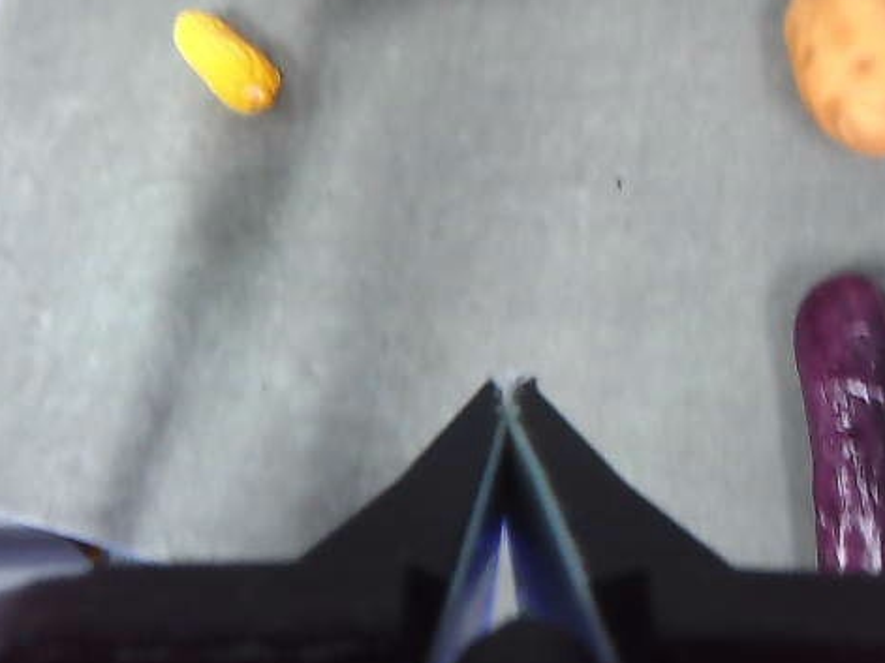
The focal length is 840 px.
camera to the potato at (x=865, y=32) distance pls
Report lengths in inches.
Maybe 14.0 inches.
camera to the dark purple long vegetable at (x=852, y=342) distance pls
Report lengths in inches.
Maybe 13.3 inches.
camera to the yellow ridged vegetable at (x=233, y=70) distance pls
Report lengths in inches.
Maybe 23.7 inches.
Ignore everything else; how wide is the yellow ridged vegetable at (x=233, y=70)? Report lengths in inches.
That'd be about 1.6 inches.
